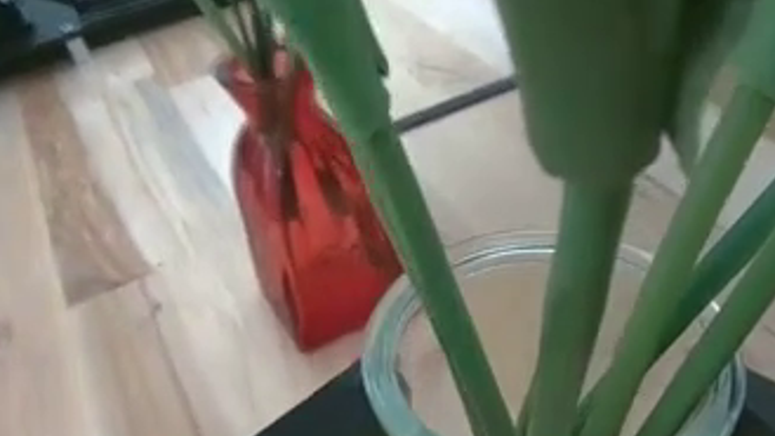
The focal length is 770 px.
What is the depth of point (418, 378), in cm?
10.0
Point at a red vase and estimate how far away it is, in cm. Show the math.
Location: (319, 246)
Edge pixels: (235, 62), (355, 331)
Apparent size = sqrt((355 - 235)^2 + (331 - 62)^2) = 295 px
Actual size ≈ 11.3 cm
Distance from the camera = focal length * actual size / apparent size = 770 * 11.3 / 295 = 29.5 cm
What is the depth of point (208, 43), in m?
0.543
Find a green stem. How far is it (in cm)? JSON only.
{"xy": [639, 342], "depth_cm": 8.6}
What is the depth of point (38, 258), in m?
0.372
